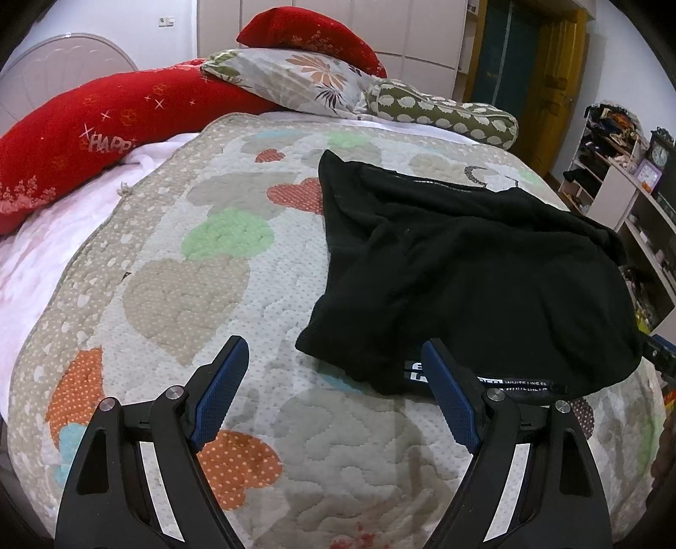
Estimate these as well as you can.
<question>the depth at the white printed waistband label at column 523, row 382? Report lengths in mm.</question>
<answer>149 mm</answer>
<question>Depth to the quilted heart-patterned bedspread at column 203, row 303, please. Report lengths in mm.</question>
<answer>190 mm</answer>
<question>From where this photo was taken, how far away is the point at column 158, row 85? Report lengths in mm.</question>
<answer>358 mm</answer>
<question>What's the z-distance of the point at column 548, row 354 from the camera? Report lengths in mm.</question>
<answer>161 mm</answer>
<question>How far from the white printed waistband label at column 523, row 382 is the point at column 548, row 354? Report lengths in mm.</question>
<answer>44 mm</answer>
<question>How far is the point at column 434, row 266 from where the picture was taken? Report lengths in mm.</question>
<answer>194 mm</answer>
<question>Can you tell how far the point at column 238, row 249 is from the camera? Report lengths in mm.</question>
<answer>232 mm</answer>
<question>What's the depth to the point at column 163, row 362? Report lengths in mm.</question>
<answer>152 mm</answer>
